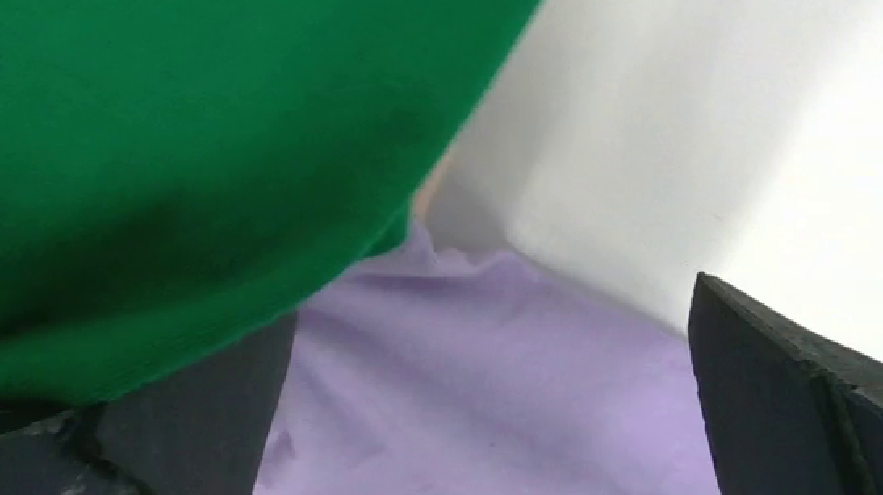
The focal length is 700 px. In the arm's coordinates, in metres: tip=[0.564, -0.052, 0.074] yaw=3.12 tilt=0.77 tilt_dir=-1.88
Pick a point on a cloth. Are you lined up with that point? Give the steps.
Cloth: pixel (489, 455)
Where the gripper would land if it went straight down: (437, 239)
Error right in the image: about 0.018 m
Error up in the image: about -0.071 m
Image right, in the arm's axes = (cos(yaw), sin(yaw)) = (cos(3.12), sin(3.12)) = (-1.000, 0.022)
Image up, in the arm's axes = (-sin(yaw), cos(yaw)) = (-0.022, -1.000)
Move = error right * image right + error up * image up = 0.018 * (-1.000, 0.022) + (-0.071) * (-0.022, -1.000) = (-0.016, 0.071) m
Goal = tip + move = (0.564, -0.052) + (-0.016, 0.071) = (0.548, 0.019) m
Length of the move = sqrt((-0.016)^2 + 0.071^2) = 0.073 m
Lined up (within 0.02 m)? 0.073 >= 0.02, so no
